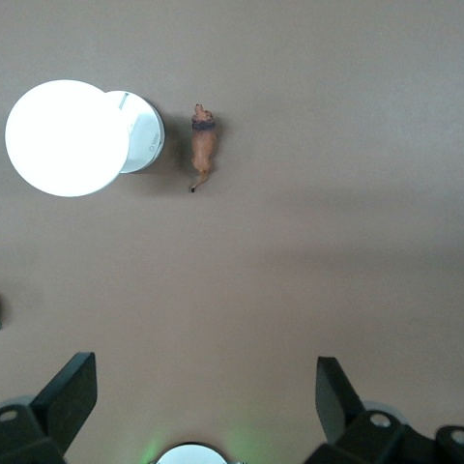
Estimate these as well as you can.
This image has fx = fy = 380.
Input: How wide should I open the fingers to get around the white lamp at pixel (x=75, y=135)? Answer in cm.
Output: approx. 11.2 cm
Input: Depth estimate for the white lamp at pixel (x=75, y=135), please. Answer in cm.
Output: approx. 36.7 cm
